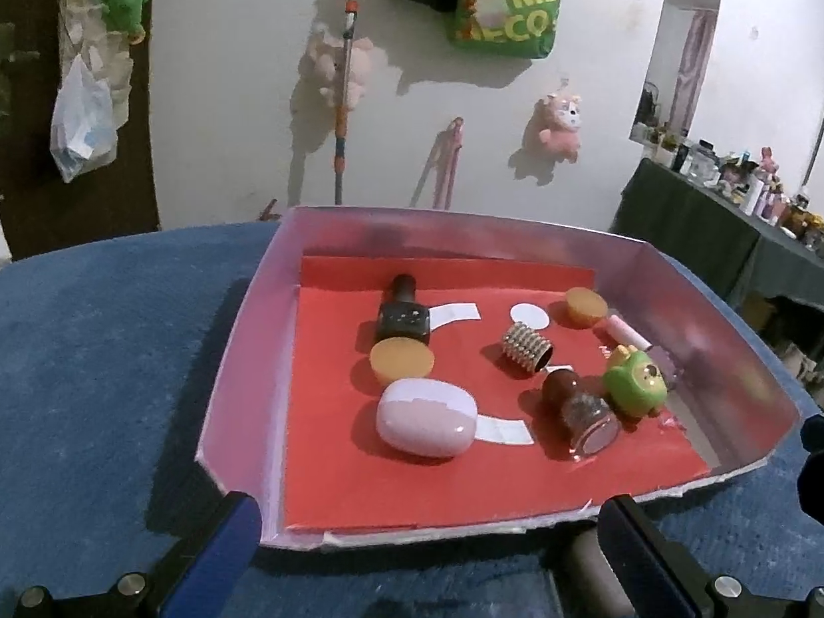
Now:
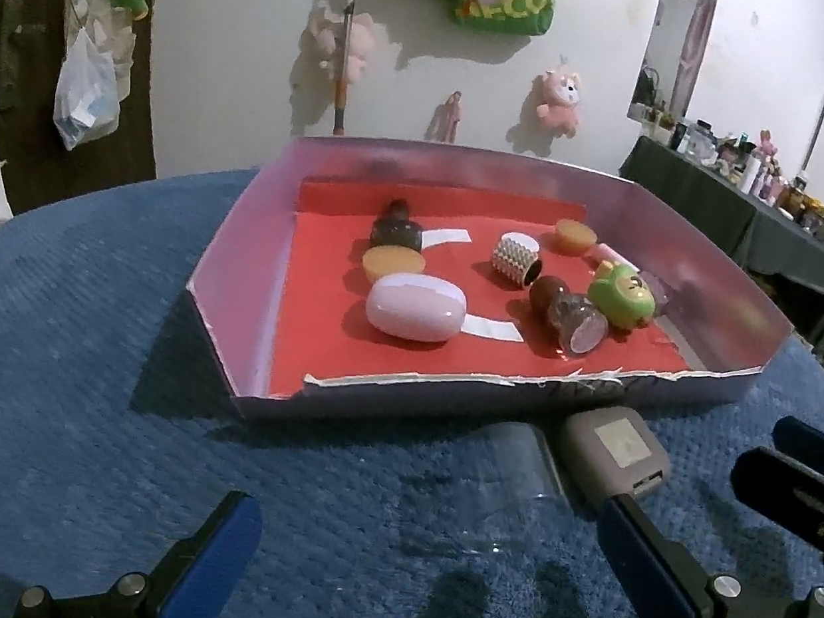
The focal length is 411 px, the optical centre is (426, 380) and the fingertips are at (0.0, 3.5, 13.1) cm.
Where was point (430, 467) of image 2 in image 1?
[443, 592]
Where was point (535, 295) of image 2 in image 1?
[547, 389]
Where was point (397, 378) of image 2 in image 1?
[412, 537]
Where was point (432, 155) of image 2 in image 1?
[437, 222]
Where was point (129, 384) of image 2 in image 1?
[140, 498]
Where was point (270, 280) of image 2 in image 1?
[276, 384]
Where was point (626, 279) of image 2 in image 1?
[641, 367]
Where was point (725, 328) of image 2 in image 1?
[733, 402]
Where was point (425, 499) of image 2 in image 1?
out of view
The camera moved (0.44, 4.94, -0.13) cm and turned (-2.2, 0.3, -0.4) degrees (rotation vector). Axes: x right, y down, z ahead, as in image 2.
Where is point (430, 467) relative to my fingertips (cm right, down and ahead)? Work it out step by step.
Match in image 1: (443, 592)
Lens distortion: too large to triangulate
Depth by eye ≈ 16.4 cm
Right of the camera = (x - centre x) × depth / focal length = (430 - 426) × 16.4 / 411 = 0.2 cm
Down from the camera = (y - centre y) × depth / focal length = (467 - 380) × 16.4 / 411 = 3.5 cm
From the fingertips = (right, down, depth) - fingertips = (0.2, 3.5, 16.4) - (0.0, 3.5, 13.1) = (0.2, 0.0, 3.3) cm
Would the fingertips close on that exact spot? no
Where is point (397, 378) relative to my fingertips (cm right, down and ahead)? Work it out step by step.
Match in image 1: (412, 537)
Lens distortion: small
Without the rotation = (412, 537) rotated by (2.2, -0.3, 0.4) degrees = (409, 519)
Parallax in y = 519 - 378 = 141 px
Pixels from centre = 519 - 380 = 139 px
Depth = (focal length × move down - pixels from centre × move ahead) / parallax = (411 × 4.94 - 139 × (-0.13)) / 141 = (2030.34 - (-18.07)) / 141 = 2048.41 / 141 = 14.5 cm
Right of the camera = (x - centre x) × depth / focal length = (397 - 426) × 14.5 / 411 = -1.0 cm
Down from the camera = (y - centre y) × depth / focal length = (378 - 380) × 14.5 / 411 = -0.1 cm
From the fingertips = (right, down, depth) - fingertips = (-1.0, -0.1, 14.5) - (0.0, 3.5, 13.1) = (-1.0, -3.6, 1.4) cm
Would the fingertips close on that exact spot? no
